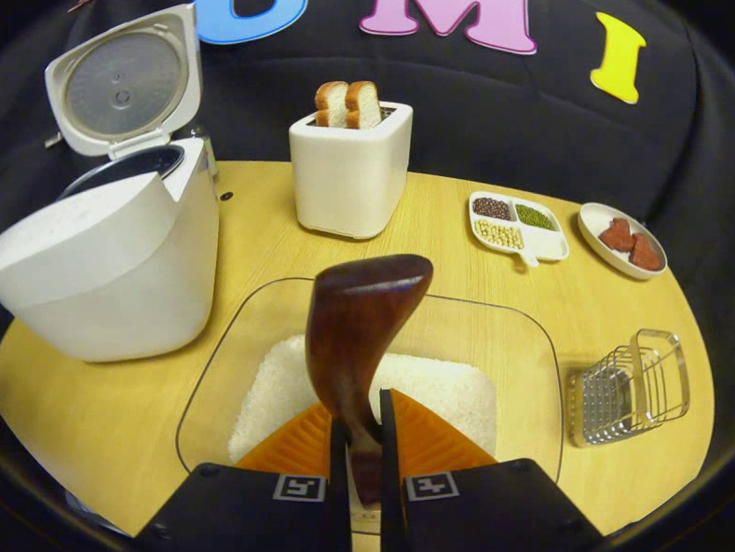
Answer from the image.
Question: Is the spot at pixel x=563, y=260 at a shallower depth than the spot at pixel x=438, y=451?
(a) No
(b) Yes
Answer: a

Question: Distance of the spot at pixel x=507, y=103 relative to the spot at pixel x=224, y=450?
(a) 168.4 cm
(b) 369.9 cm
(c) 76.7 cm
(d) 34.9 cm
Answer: c

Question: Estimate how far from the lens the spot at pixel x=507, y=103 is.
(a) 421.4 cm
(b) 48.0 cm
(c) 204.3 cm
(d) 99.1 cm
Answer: b

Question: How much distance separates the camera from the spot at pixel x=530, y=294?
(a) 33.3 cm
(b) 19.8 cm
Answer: a

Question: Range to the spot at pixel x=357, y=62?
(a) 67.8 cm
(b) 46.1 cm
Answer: b

